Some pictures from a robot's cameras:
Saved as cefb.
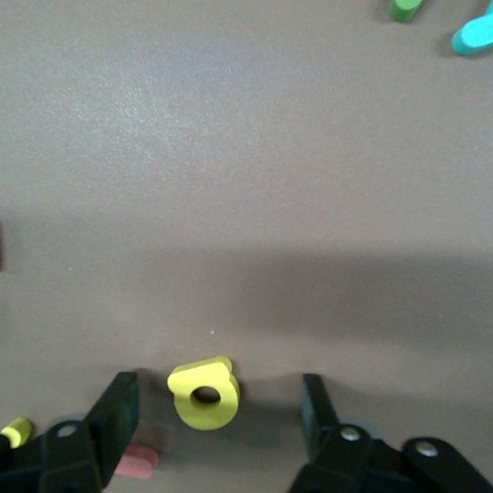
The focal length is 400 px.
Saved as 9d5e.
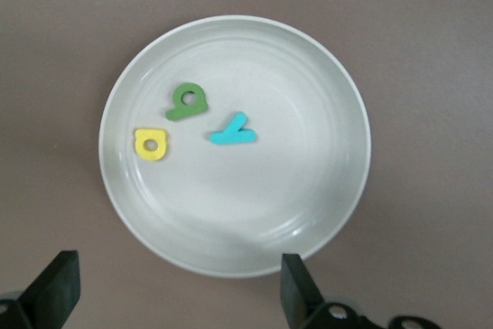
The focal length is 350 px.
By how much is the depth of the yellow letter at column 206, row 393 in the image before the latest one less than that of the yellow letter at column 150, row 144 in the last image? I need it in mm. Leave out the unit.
121
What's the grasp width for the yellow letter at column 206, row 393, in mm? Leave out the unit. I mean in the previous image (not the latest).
26
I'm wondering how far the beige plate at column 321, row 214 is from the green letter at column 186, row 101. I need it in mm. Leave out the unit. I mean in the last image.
138
